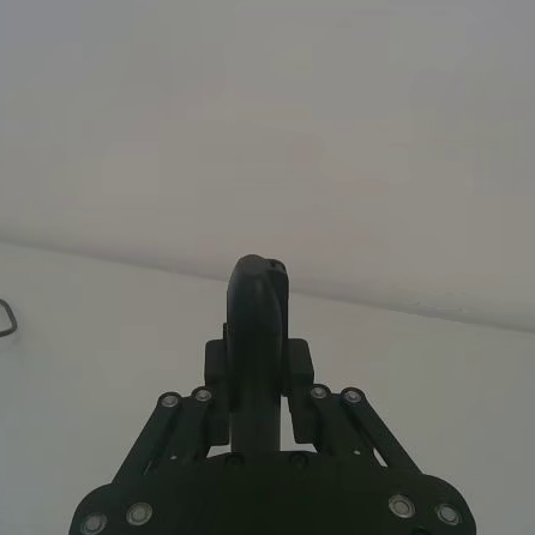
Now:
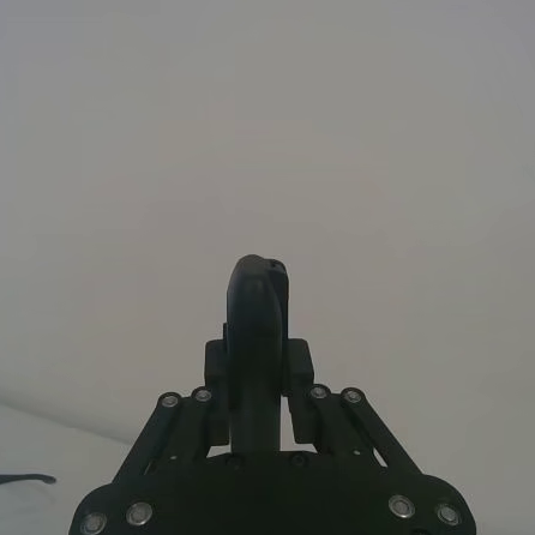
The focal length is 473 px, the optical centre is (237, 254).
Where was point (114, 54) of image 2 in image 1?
out of view
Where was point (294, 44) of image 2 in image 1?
out of view
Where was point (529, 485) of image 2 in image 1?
out of view
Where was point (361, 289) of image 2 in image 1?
[368, 47]
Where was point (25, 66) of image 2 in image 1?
out of view
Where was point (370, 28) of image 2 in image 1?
out of view
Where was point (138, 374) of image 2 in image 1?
[116, 186]
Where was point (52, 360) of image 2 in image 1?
[19, 182]
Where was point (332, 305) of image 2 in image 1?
[333, 72]
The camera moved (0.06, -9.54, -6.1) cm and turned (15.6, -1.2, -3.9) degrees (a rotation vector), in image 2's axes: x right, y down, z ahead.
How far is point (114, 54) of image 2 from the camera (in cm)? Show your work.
In image 1: out of view, so can't triangulate
Depth ~ 56.4 cm
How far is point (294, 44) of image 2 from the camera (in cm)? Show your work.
In image 1: out of view, so can't triangulate
Depth ~ 49.2 cm
